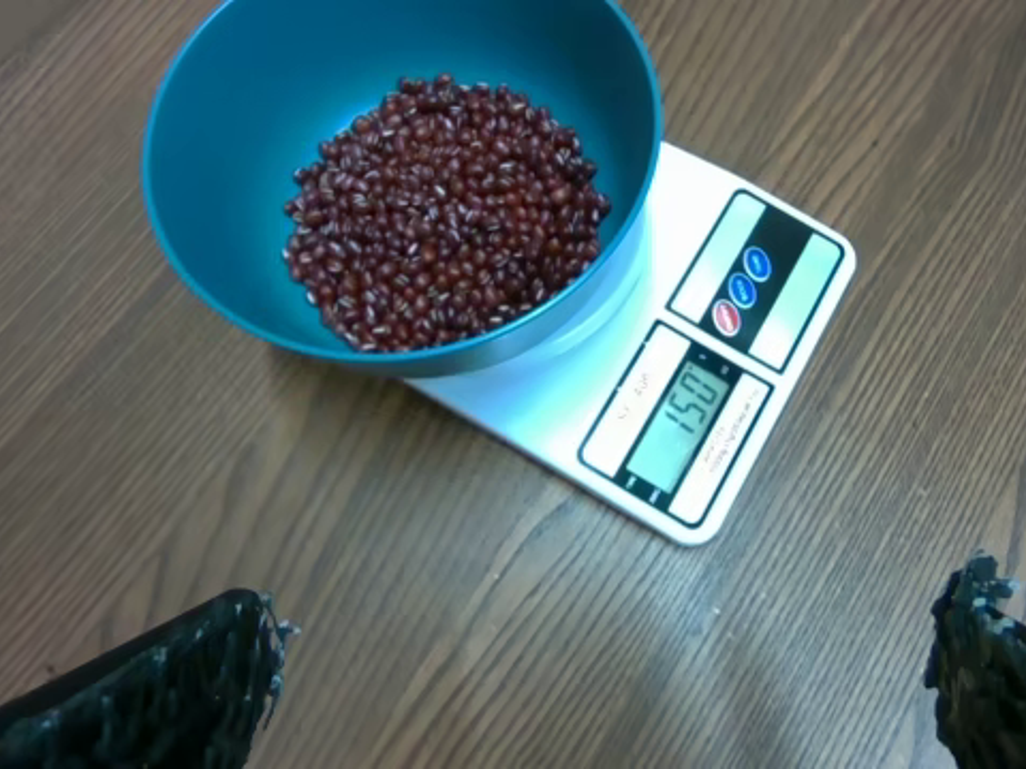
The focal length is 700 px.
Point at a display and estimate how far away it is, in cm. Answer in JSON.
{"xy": [674, 436], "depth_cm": 27.5}
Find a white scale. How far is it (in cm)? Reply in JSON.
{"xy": [640, 402], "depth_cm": 27.7}
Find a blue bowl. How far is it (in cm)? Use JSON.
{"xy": [289, 65], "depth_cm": 26.3}
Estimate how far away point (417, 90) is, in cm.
28.8
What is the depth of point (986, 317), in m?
0.308
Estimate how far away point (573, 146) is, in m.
0.282
